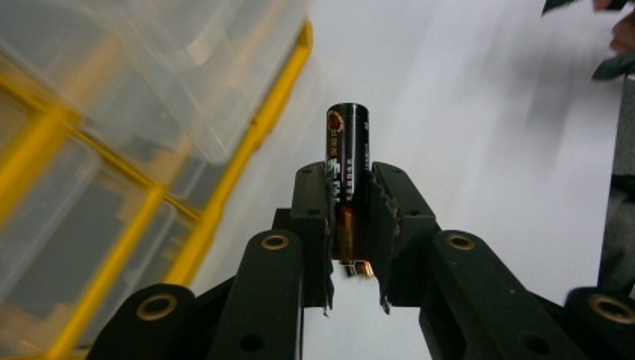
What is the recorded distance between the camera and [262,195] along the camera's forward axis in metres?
0.359

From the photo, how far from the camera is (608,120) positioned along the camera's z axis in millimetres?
382

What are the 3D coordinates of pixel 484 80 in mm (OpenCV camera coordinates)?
(208, -123, 406)

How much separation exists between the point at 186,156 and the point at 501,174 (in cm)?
32.3

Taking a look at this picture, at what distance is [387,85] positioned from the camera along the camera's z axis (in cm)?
40.8

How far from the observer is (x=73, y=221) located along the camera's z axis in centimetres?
18.2

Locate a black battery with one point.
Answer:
[346, 161]

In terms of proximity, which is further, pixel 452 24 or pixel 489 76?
pixel 452 24

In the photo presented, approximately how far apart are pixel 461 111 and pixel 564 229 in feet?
0.546

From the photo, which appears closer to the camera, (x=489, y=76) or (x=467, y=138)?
(x=467, y=138)

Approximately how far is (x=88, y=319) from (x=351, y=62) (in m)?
0.375

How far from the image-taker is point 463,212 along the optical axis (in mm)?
346

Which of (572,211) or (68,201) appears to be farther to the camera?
(572,211)

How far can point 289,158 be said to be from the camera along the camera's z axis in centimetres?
37.6

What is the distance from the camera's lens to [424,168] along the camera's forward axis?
366mm

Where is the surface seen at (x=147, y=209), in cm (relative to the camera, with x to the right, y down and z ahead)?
(-12.2, 2.1, 23.4)

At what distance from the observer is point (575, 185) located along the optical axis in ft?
1.161

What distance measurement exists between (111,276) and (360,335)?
21.5 cm
